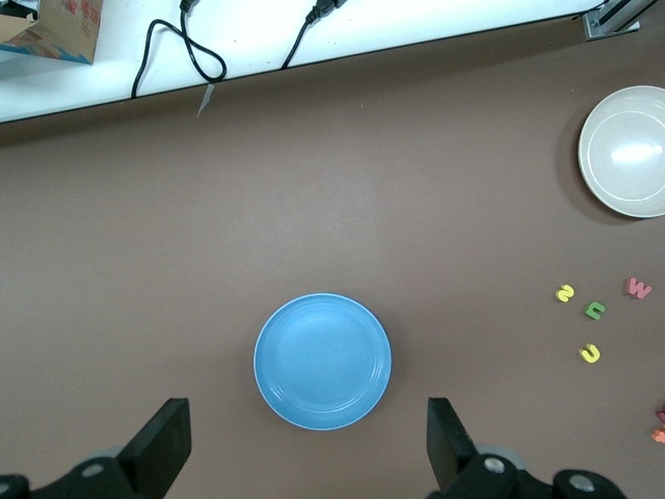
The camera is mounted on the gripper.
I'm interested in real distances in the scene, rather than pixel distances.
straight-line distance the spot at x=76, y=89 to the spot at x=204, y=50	20.1 centimeters.
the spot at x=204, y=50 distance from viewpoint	60.7 centimeters.
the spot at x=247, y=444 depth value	59.9 centimeters.
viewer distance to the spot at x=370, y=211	60.8 centimeters.
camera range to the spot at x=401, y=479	60.3 centimeters.
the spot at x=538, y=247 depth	61.3 centimeters.
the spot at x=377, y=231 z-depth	60.8 centimeters.
